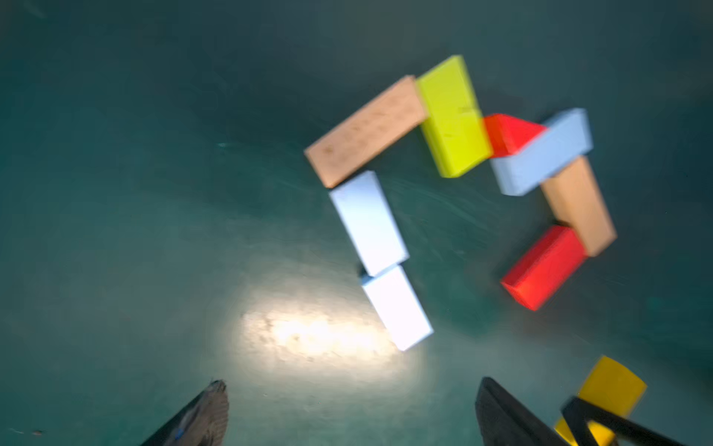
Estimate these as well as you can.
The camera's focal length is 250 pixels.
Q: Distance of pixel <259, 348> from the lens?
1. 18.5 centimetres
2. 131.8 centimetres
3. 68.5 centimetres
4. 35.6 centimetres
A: 1.
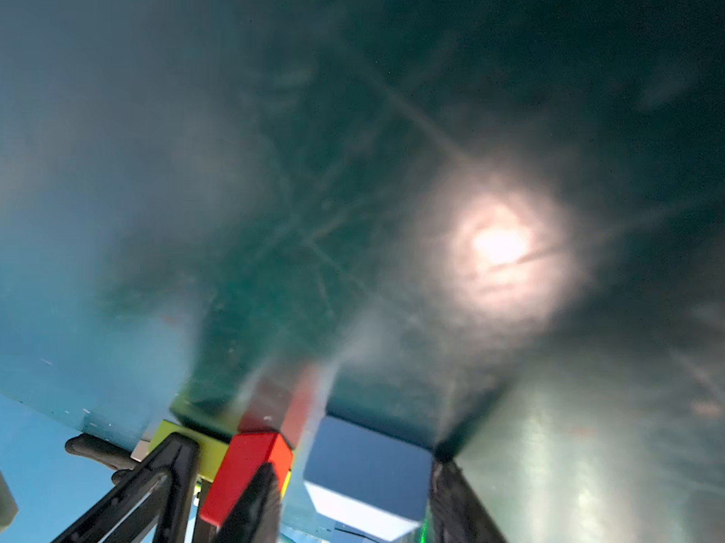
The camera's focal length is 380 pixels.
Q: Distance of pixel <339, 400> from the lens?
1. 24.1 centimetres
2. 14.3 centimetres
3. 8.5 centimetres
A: 3.
